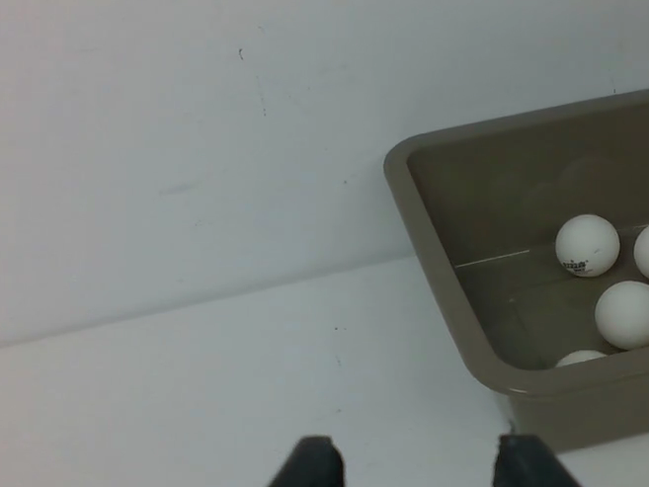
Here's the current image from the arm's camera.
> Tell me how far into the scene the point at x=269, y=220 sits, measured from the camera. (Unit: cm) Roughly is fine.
57 cm
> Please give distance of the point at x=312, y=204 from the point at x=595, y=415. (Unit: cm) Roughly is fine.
23 cm
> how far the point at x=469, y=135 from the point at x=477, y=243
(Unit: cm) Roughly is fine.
8 cm
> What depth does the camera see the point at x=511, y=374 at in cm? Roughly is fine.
39 cm
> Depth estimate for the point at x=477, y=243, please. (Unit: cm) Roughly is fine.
58 cm
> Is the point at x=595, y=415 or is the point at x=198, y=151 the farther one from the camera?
The point at x=198, y=151
